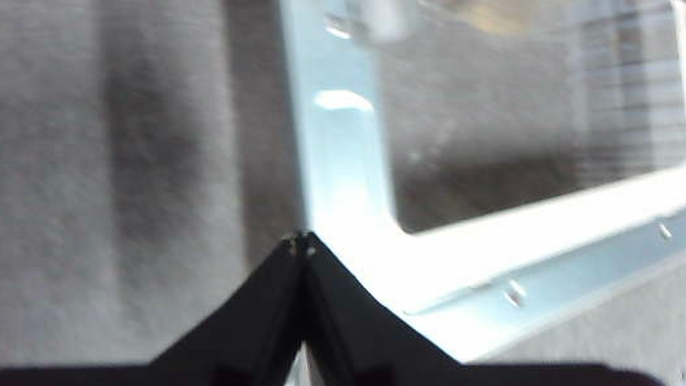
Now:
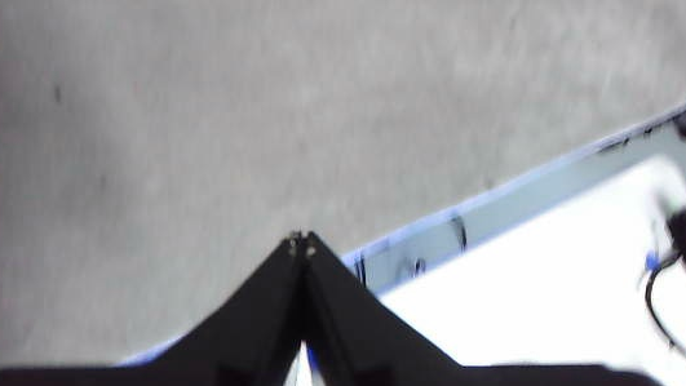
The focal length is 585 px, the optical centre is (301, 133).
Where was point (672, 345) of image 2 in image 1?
out of view
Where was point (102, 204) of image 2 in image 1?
hidden
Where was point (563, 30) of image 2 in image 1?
out of view
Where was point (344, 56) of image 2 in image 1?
[603, 184]
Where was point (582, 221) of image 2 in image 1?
out of view
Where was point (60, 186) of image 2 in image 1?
hidden
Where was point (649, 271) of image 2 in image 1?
out of view
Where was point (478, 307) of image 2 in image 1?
out of view
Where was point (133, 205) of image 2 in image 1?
hidden
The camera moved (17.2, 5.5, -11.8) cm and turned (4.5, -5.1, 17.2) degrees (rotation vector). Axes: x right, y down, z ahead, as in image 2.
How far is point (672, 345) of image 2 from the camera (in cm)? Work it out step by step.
In image 1: out of view, so can't triangulate
Estimated depth: about 50.7 cm
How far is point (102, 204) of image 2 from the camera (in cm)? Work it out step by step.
In image 1: hidden, so can't triangulate
Estimated depth: about 32.8 cm
